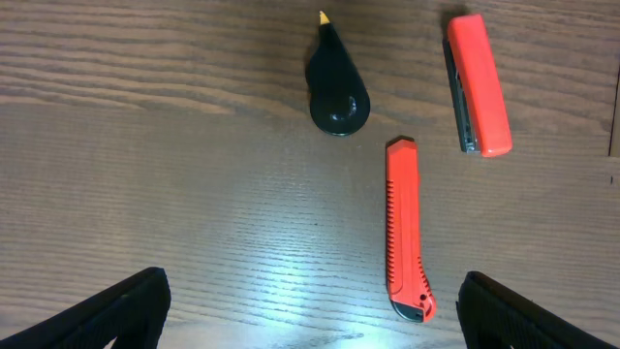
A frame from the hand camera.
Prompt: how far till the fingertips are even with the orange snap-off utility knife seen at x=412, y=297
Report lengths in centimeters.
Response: 11.3 cm

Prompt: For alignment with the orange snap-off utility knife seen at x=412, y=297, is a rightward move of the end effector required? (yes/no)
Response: yes

